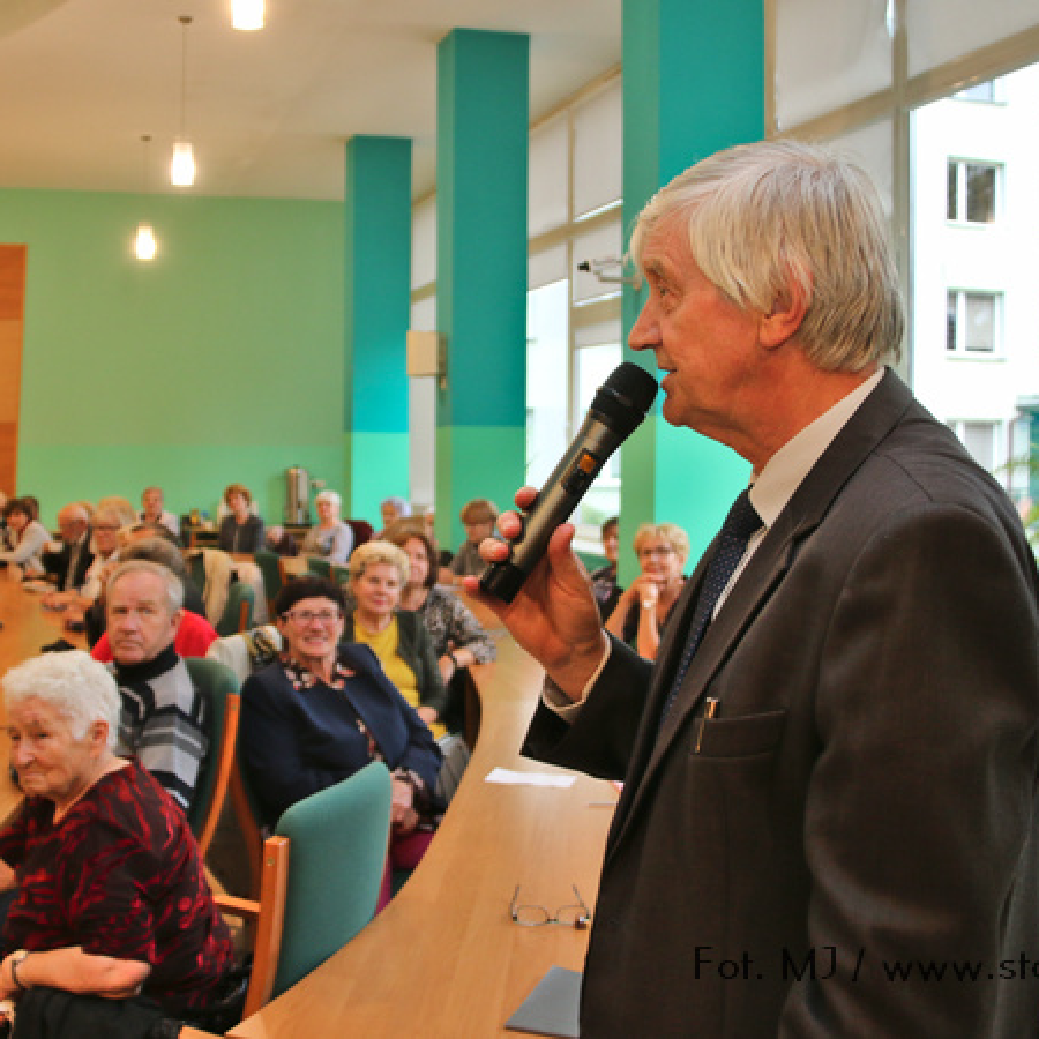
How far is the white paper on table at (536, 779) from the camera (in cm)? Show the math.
Endpoints: (486, 775), (576, 782)
Real span: about 23.9 cm
Span in the image = sqrt((576 - 486)^2 + (782 - 775)^2) = 90 px
Focal length: about 1190 px
Distance from the camera = focal length * real span / span in the image = 1190 * 23.9 / 90 = 316.0 cm
